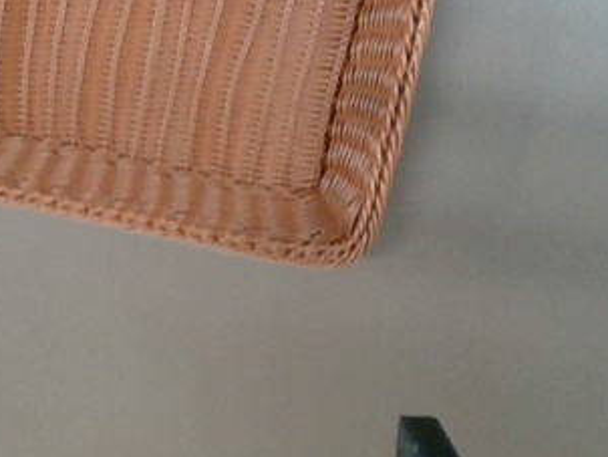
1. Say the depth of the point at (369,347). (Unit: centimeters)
62.3 cm
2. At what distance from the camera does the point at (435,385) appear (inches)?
25.1 in
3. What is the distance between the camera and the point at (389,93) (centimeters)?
51.2 cm
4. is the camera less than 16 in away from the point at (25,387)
no
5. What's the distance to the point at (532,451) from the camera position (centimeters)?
65.9 cm
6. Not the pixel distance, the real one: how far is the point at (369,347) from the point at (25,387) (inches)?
10.7 in
